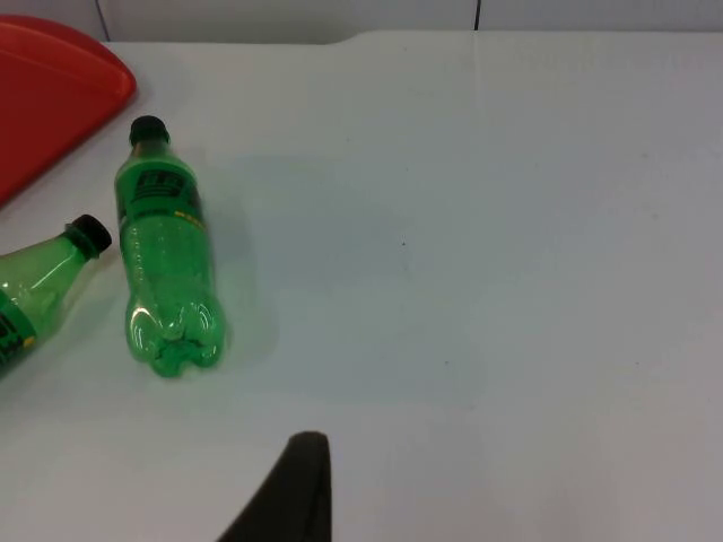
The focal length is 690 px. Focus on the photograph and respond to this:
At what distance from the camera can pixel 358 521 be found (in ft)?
1.284

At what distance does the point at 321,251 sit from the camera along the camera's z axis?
0.527 metres

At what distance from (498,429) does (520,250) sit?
15.6 centimetres

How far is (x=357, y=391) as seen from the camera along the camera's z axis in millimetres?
446

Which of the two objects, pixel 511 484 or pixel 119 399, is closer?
pixel 511 484

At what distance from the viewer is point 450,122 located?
62.7cm

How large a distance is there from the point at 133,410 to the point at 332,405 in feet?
0.414

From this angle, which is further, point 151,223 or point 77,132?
point 77,132

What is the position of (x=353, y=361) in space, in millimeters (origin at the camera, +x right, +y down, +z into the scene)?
(-5, 48, 461)

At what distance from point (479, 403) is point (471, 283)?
3.97 inches

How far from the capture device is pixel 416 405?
43.8 cm

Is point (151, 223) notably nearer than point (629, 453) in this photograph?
No

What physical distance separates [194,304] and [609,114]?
1.369 feet

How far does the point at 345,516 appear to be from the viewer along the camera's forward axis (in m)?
0.393

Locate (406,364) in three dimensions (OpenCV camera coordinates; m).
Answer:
(0.031, 0.049, 0.459)

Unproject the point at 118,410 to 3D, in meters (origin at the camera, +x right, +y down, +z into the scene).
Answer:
(-0.154, 0.076, 0.440)

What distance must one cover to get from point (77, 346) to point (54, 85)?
319mm

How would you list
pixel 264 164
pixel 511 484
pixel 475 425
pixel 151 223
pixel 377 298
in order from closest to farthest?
1. pixel 511 484
2. pixel 475 425
3. pixel 151 223
4. pixel 377 298
5. pixel 264 164

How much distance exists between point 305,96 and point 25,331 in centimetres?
34.0

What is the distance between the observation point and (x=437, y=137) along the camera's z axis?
0.615 m

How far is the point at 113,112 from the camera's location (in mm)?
628

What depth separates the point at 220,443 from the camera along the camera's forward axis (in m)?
0.424

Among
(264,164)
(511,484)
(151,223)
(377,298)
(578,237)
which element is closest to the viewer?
(511,484)
